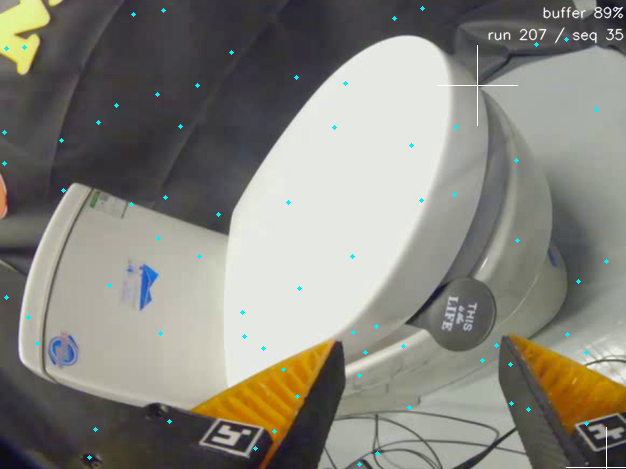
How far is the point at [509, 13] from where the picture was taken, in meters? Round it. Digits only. 0.63
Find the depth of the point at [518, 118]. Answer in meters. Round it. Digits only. 0.61
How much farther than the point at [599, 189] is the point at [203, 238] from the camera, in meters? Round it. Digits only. 0.21
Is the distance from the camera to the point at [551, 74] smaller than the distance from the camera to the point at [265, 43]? yes
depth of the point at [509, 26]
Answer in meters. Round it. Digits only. 0.65
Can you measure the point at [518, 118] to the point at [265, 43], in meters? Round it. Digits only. 0.69
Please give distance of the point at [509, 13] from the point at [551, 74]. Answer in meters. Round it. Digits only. 0.27
